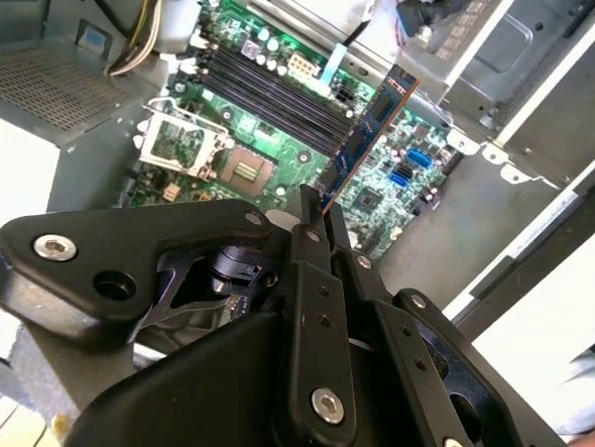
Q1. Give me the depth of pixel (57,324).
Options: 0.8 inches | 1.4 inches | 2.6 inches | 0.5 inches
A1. 2.6 inches

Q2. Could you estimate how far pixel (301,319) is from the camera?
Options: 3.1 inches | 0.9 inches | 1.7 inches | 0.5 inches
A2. 3.1 inches

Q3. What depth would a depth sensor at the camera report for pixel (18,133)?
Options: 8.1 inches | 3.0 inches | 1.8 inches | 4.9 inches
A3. 8.1 inches

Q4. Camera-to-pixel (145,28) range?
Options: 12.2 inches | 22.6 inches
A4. 12.2 inches

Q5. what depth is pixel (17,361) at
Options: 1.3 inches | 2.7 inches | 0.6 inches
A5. 2.7 inches

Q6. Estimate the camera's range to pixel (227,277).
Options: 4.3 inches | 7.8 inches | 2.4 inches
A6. 4.3 inches

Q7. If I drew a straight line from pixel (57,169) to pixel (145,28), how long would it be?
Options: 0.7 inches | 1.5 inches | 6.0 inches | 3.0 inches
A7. 6.0 inches

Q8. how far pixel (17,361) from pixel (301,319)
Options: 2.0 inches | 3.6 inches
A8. 2.0 inches

